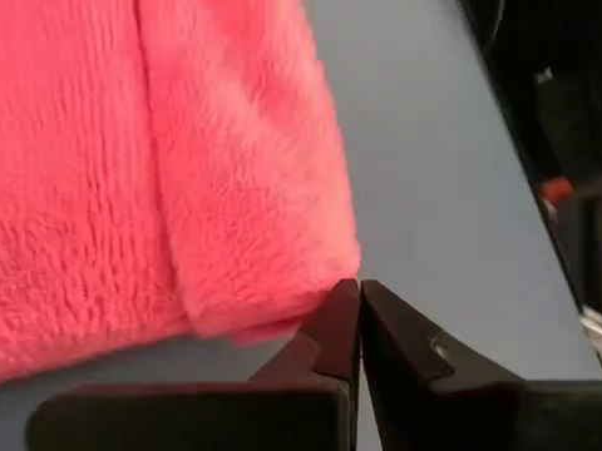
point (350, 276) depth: 11.0 centimetres
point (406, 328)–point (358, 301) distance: 1.7 centimetres
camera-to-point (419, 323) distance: 7.6 centimetres
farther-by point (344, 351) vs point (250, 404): 3.1 centimetres
